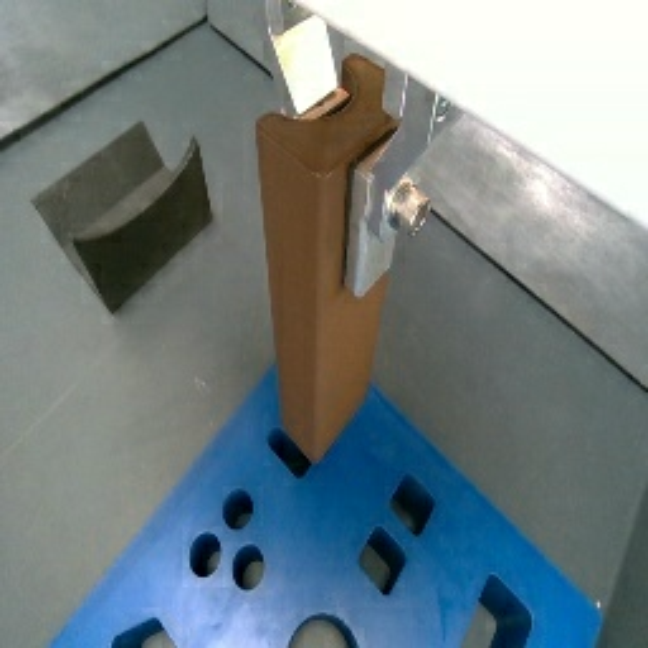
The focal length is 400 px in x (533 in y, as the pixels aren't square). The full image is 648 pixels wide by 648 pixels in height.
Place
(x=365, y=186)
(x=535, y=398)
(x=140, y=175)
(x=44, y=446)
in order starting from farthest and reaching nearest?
(x=140, y=175), (x=535, y=398), (x=44, y=446), (x=365, y=186)

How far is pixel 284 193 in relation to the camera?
0.13m

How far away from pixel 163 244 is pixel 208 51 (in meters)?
0.27

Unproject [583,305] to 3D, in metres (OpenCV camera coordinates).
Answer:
(0.245, -0.015, 0.360)

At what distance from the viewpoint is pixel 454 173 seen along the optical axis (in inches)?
15.95

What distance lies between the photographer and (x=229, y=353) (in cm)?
34.5

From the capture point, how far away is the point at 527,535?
29.3cm

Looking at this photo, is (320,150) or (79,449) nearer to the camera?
(320,150)

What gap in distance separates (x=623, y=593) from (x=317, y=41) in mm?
333

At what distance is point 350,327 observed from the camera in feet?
0.59

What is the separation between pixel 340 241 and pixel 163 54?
50.2 cm

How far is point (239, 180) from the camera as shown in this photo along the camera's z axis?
1.409 feet

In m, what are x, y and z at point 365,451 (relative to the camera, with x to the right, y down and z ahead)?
(0.033, 0.062, 0.263)

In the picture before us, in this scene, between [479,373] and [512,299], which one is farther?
[512,299]

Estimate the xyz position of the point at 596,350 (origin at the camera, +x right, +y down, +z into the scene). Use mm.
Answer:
(257, 16, 360)

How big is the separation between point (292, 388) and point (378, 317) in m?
0.05

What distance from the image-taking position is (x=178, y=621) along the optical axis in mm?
218

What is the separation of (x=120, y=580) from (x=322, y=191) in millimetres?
211

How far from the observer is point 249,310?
14.31 inches

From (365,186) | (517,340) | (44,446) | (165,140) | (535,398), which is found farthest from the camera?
(165,140)

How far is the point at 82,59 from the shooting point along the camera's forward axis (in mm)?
467

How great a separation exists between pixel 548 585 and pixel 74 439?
0.34 metres

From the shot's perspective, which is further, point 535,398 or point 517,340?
point 517,340
